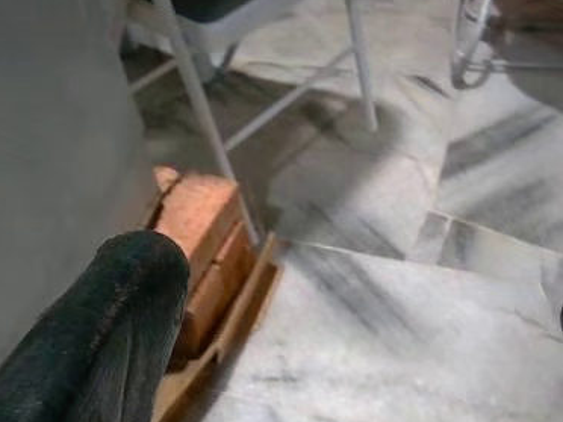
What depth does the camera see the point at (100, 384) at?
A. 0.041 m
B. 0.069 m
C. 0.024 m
B.
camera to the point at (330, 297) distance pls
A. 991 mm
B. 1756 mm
A.
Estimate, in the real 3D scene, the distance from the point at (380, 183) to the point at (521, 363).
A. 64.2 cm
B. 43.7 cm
B.
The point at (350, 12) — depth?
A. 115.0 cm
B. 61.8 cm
A.
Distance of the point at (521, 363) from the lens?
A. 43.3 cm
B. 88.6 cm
B.
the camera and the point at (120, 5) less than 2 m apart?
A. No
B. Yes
B.
